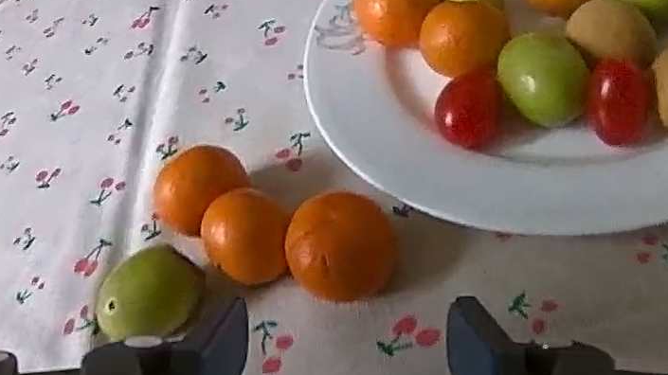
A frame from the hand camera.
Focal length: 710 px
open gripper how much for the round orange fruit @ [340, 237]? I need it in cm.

That'd be about 3.3 cm.

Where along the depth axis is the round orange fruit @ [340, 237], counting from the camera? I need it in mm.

Maybe 199 mm.

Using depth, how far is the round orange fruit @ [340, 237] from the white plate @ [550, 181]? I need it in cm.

Straight line: 6.5 cm.

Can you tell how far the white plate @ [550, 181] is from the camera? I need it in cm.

About 20.4 cm.

